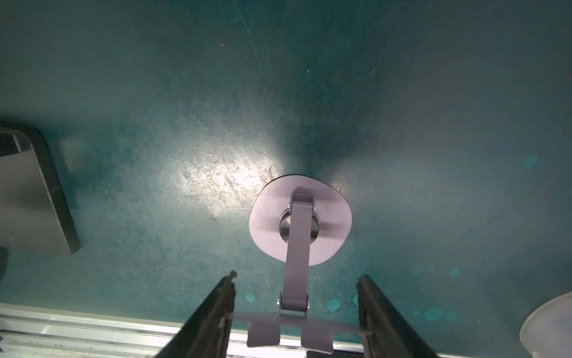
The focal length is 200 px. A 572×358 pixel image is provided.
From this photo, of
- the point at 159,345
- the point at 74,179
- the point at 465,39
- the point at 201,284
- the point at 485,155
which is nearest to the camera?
the point at 465,39

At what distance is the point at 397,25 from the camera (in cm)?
11.6

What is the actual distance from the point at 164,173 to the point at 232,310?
0.118 meters

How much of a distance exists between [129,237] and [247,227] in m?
0.114

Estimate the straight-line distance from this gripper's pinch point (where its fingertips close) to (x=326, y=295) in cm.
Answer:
12.8

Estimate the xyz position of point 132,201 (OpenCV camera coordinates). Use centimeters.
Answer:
(-13.9, 2.3, 16.9)

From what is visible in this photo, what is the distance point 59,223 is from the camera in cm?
17.2

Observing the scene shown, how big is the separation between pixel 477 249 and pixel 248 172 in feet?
0.664

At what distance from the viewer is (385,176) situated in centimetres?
15.1

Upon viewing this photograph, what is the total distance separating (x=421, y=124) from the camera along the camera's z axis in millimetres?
136

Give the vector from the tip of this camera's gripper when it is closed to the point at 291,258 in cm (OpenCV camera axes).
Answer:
(-0.2, 0.2, 3.7)

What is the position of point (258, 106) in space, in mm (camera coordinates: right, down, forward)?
(-26, -42, 136)

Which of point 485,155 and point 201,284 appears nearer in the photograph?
point 485,155

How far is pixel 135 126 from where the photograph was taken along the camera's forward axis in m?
0.145

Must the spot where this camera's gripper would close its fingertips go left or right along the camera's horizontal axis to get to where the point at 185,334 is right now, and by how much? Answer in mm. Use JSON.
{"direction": "left", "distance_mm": 33}

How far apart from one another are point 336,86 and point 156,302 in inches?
10.66

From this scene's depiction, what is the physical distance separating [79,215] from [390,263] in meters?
0.281

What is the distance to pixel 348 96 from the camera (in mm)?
131

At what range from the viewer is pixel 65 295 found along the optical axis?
0.220 metres

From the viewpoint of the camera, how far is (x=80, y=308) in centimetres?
22.6

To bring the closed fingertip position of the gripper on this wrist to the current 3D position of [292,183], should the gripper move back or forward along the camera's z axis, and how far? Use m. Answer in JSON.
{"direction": "forward", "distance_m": 0.061}

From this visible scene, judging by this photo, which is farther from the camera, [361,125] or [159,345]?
[159,345]

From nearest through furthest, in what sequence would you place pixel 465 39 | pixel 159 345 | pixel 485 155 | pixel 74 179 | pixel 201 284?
pixel 465 39
pixel 485 155
pixel 74 179
pixel 201 284
pixel 159 345

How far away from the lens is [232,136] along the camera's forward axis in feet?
0.474

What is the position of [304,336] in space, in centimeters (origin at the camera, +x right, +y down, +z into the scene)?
(0.5, 9.4, 12.3)

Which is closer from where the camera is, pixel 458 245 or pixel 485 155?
pixel 485 155

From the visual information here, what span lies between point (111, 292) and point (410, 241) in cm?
30.6
